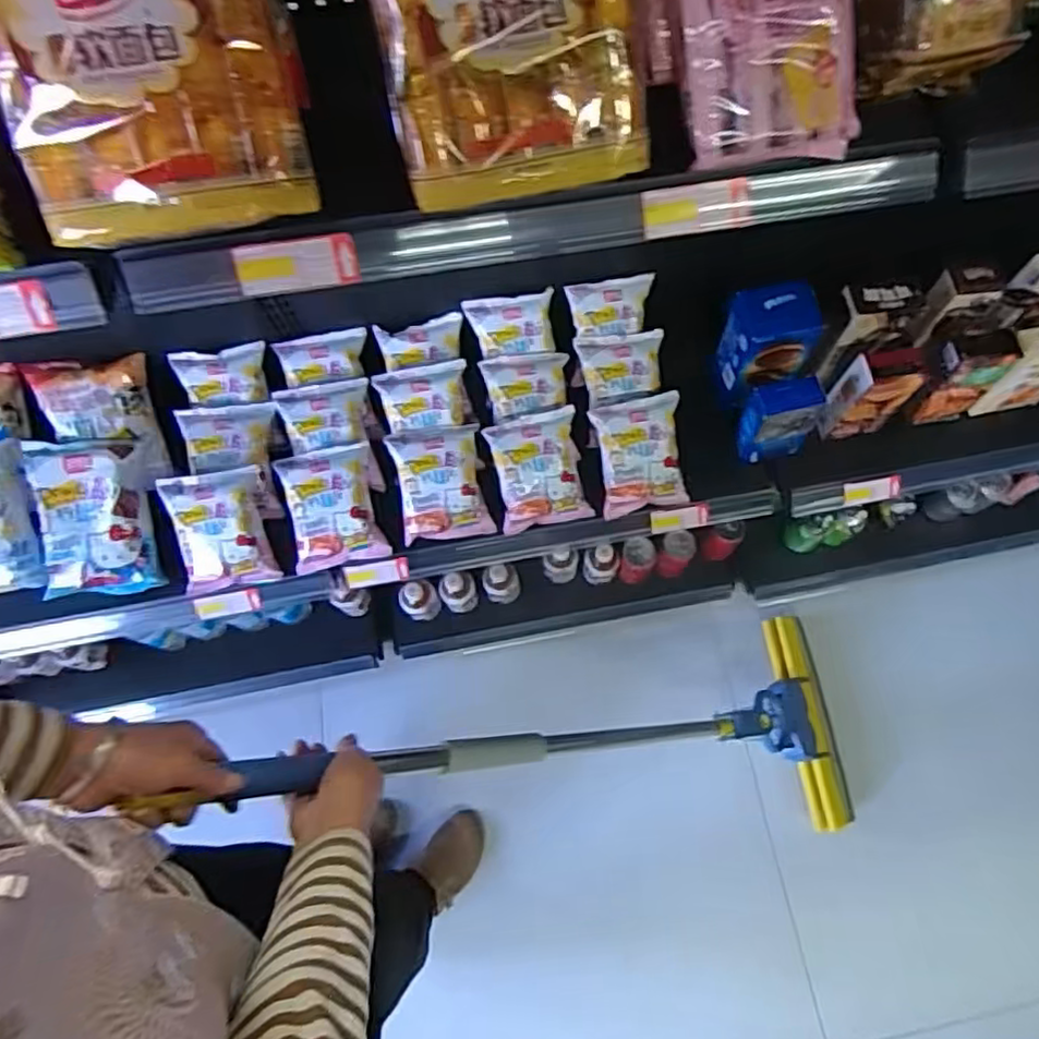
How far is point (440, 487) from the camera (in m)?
1.022
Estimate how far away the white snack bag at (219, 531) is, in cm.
100.0
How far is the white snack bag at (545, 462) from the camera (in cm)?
104.6
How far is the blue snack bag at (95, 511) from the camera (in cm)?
98.9
